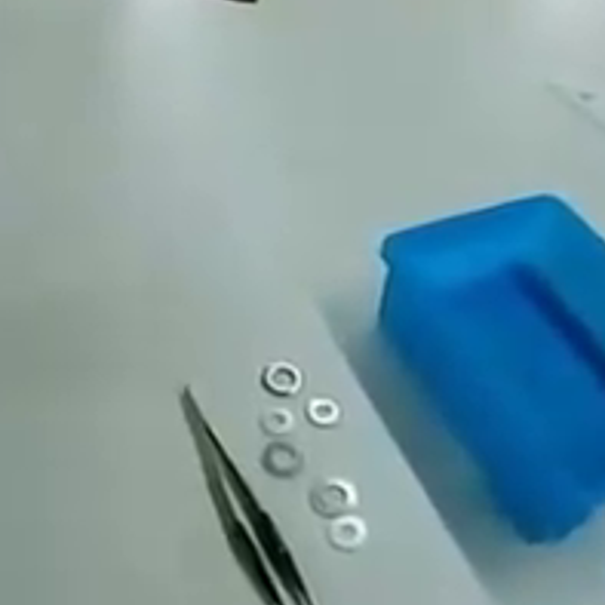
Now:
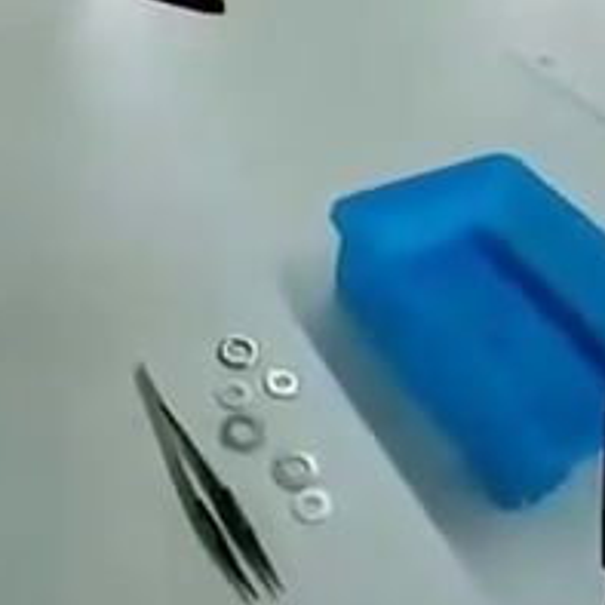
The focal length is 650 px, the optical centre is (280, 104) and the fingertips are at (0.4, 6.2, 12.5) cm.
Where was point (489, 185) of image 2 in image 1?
[533, 225]
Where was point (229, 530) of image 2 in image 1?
[267, 554]
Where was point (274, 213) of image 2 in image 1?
[319, 241]
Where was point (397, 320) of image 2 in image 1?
[438, 355]
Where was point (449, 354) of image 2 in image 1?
[489, 393]
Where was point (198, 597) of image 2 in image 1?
out of view
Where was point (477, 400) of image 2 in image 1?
[511, 436]
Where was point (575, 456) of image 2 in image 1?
[600, 495]
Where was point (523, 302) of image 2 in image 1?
[559, 341]
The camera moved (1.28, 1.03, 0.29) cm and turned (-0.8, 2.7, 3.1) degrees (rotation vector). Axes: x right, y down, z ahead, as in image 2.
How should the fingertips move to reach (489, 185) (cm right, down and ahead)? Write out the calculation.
Match in image 1: (533, 225)
Lens distortion: too large to triangulate
Depth ≈ 35.5 cm
Right of the camera ≈ 11.9 cm
Down from the camera ≈ 4.6 cm
Offset = (right, down, depth) - fingertips = (11.9, 4.6, 35.5) - (0.4, 6.2, 12.5) = (11.5, -1.6, 23.0) cm
Between the fingers? no
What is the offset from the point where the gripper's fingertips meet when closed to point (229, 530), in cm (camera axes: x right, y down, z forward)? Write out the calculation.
Match in image 1: (267, 554)
Lens distortion: too large to triangulate
Depth ≈ 20.9 cm
Right of the camera ≈ -1.9 cm
Down from the camera ≈ 16.3 cm
Offset = (right, down, depth) - fingertips = (-1.9, 16.3, 20.9) - (0.4, 6.2, 12.5) = (-2.3, 10.1, 8.4) cm
Between the fingers? no
